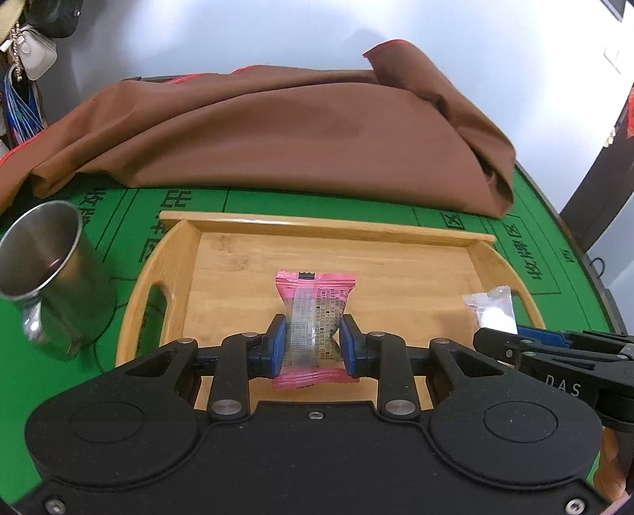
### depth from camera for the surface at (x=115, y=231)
Looks like 26.4 cm.

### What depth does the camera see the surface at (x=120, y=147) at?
Estimated at 26.9 cm.

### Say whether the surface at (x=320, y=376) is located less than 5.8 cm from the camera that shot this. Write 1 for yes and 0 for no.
0

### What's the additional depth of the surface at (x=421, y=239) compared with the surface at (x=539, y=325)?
7.9 cm behind.

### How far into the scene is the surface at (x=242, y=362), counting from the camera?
The depth is 8.2 cm.

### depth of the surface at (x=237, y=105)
30.6 cm or so.

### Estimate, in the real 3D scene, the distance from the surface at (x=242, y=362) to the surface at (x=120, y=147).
The distance is about 31.3 cm.

